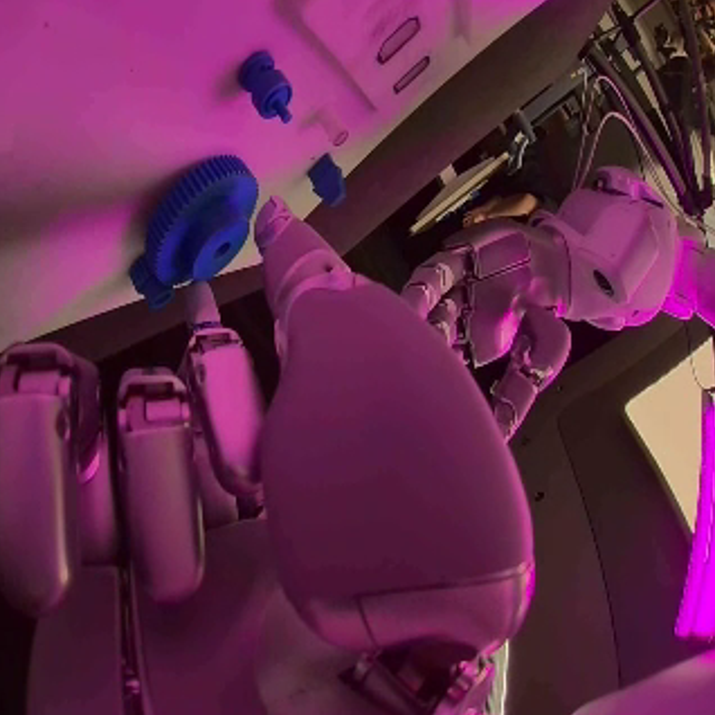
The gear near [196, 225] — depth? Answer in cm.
11.2

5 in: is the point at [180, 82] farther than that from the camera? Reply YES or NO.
NO.

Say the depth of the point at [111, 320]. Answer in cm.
16.4

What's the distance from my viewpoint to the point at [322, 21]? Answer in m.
0.075

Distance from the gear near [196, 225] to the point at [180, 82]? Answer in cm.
5.5

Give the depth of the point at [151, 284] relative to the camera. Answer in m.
0.129

